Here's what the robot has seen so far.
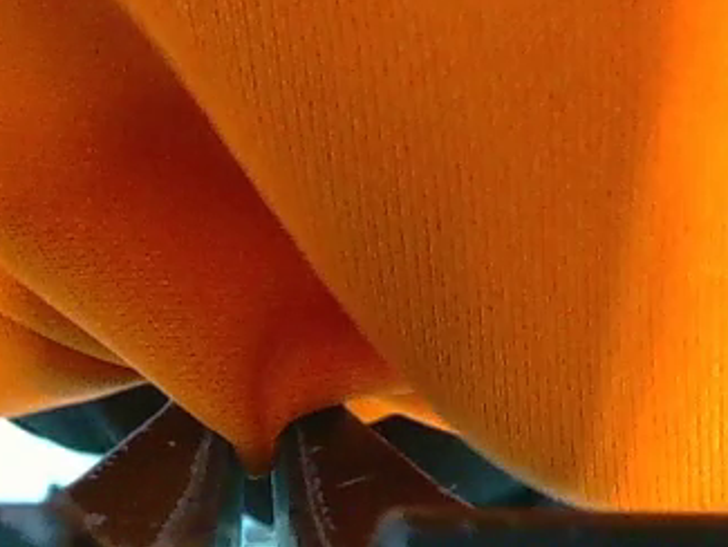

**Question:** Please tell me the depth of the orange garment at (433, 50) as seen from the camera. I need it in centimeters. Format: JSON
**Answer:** {"answer_cm": 8.8}

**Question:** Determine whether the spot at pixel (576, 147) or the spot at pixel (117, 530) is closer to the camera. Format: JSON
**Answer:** {"answer": "spot at pixel (117, 530)"}

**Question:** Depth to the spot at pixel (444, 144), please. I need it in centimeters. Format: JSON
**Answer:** {"answer_cm": 9.1}

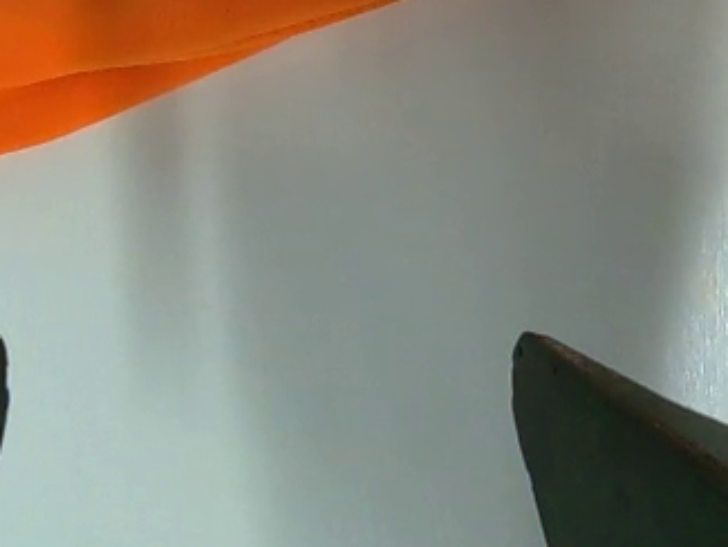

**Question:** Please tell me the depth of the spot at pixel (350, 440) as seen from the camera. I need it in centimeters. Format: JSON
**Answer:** {"answer_cm": 25.0}

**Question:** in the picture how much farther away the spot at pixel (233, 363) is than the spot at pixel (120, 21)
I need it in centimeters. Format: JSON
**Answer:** {"answer_cm": 4.0}

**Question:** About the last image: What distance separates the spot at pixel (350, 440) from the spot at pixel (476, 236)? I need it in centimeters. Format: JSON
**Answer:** {"answer_cm": 6.9}

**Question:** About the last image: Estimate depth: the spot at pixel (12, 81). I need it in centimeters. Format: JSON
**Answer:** {"answer_cm": 22.9}

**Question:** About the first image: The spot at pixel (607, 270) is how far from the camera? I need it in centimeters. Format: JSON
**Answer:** {"answer_cm": 9.8}

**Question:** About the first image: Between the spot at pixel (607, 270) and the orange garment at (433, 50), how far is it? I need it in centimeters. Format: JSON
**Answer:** {"answer_cm": 3.1}

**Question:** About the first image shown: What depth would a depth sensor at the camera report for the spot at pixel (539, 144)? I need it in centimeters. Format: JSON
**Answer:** {"answer_cm": 9.3}

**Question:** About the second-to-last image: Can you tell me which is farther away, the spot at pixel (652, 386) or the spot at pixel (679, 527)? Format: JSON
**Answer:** {"answer": "spot at pixel (652, 386)"}

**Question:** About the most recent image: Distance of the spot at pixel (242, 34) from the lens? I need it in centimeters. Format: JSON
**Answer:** {"answer_cm": 21.4}

